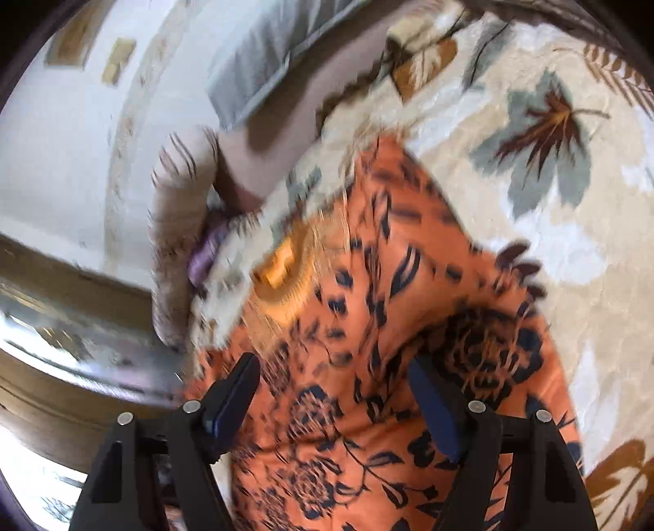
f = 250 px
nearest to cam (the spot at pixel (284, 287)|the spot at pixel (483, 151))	the spot at pixel (483, 151)
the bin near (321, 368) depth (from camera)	not in frame
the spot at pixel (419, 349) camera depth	0.15 metres
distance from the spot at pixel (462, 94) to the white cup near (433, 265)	not in view
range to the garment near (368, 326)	0.19 metres
